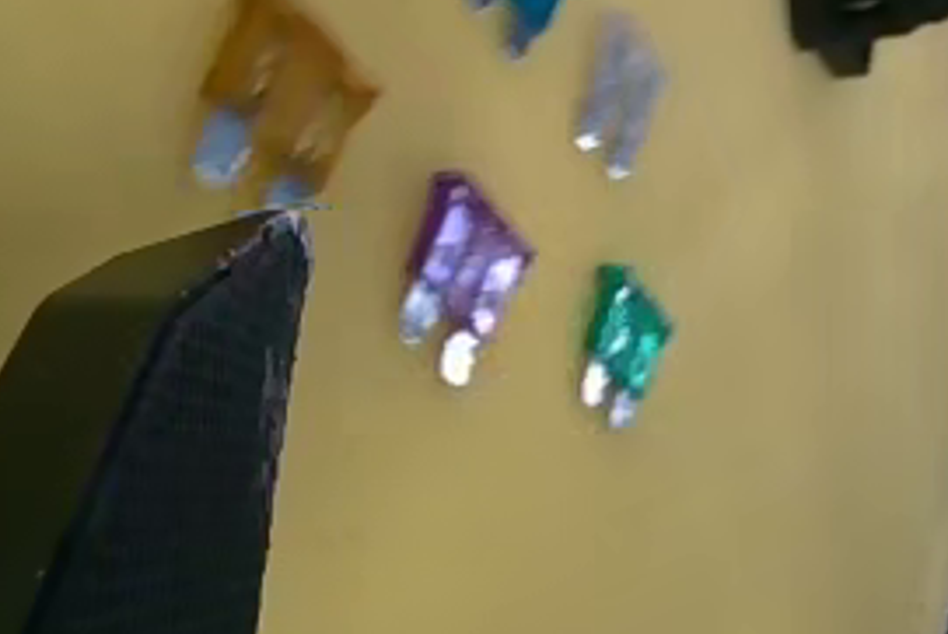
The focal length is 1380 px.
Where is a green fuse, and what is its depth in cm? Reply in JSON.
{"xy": [631, 331], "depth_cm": 19.1}
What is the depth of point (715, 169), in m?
0.227
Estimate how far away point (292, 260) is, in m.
0.100
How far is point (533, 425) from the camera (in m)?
0.167
